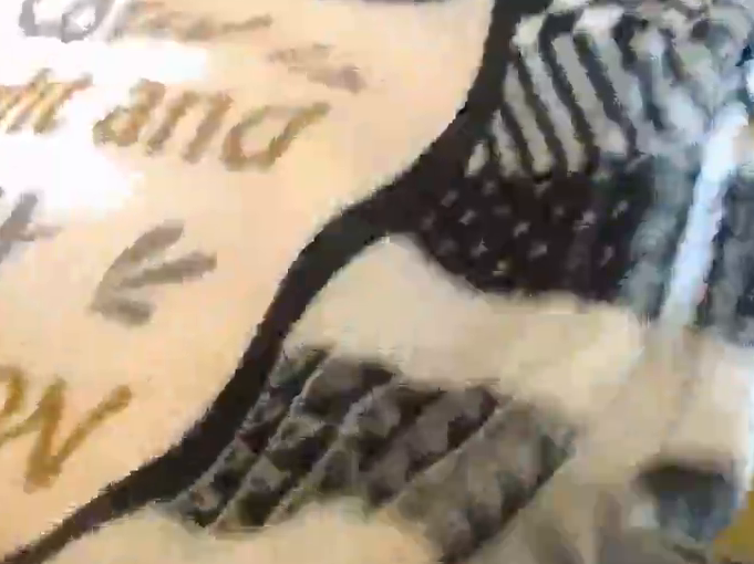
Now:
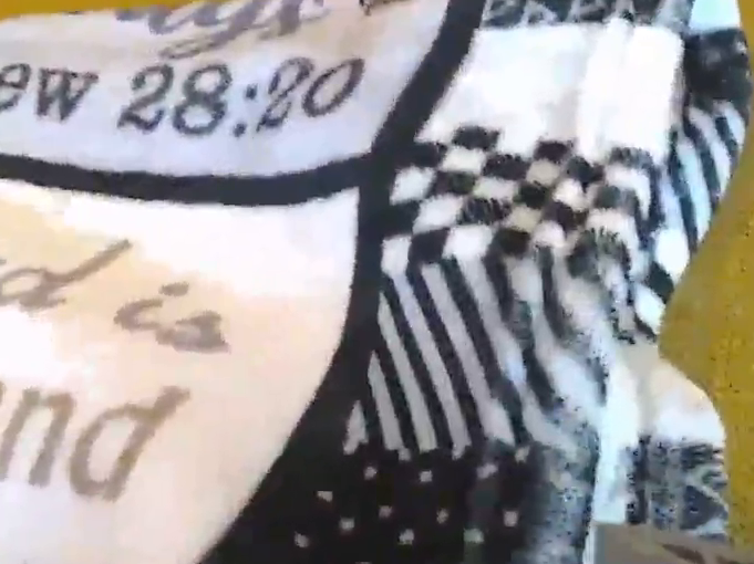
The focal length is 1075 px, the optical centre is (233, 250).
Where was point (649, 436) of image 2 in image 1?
[741, 171]
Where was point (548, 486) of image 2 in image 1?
[657, 186]
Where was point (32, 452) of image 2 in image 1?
[188, 135]
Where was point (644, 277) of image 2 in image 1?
[738, 88]
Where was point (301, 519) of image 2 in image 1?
[429, 208]
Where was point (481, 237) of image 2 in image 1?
[610, 15]
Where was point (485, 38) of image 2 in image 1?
out of view
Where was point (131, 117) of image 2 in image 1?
out of view
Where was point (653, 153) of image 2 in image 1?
out of view
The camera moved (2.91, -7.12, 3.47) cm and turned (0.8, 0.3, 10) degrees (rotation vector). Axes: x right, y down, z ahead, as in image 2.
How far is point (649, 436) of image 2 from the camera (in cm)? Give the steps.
In image 1: (741, 171)
Lens distortion: too large to triangulate
Depth by eye ≈ 20.4 cm
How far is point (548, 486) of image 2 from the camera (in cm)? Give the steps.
In image 1: (657, 186)
Lens distortion: small
With the camera's turn undone = (657, 186) rotated by (-0.8, -0.3, -10) degrees = (634, 129)
Disparity in y = 129 − 486 = -357 px
Pixels from centre = 129 − 250 = -121 px
Depth = (focal length × move down − pixels from centre × move ahead) ÷ disparity = (1075 × (-7.12) − (-121) × 3.47) ÷ (-357) = (-7654 − (-419.87)) ÷ (-357) = -7234.13 ÷ (-357) = 20.3 cm
